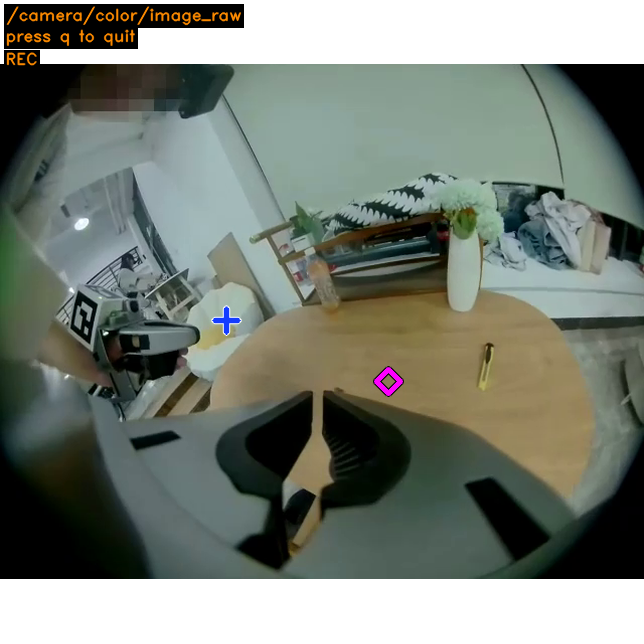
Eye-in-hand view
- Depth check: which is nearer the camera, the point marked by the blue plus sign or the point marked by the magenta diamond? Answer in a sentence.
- For the point marked by the blue plus sign versus the point marked by the magenta diamond, closer to the camera is the point marked by the magenta diamond.
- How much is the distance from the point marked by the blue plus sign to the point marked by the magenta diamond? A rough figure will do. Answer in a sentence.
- The point marked by the magenta diamond lies at a distance from the point marked by the blue plus sign of about 58 inches.
